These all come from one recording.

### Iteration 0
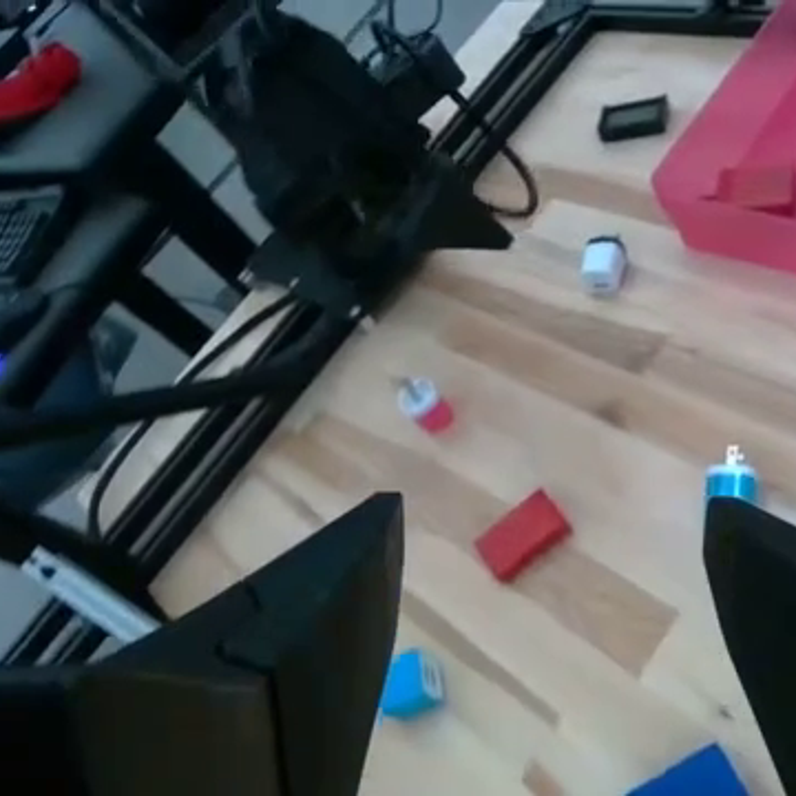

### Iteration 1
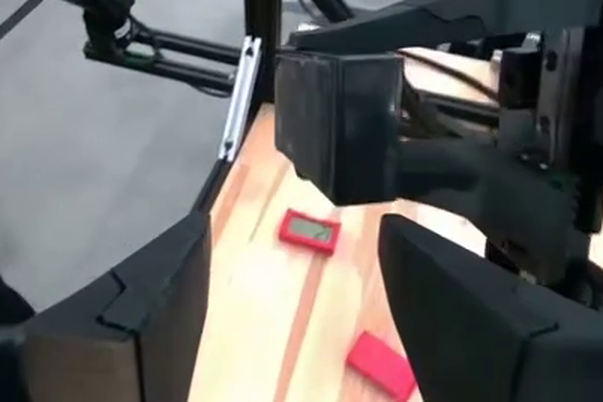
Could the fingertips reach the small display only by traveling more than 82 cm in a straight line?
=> no
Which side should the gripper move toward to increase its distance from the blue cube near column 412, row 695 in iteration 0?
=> right
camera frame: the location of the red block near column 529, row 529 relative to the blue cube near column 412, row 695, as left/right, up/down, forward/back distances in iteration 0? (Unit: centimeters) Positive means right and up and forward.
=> [+7.5, +9.6, +4.2]
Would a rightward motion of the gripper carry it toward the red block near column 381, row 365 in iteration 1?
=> yes
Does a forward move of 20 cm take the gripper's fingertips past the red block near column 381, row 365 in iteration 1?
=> no
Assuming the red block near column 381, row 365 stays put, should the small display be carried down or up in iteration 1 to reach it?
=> down
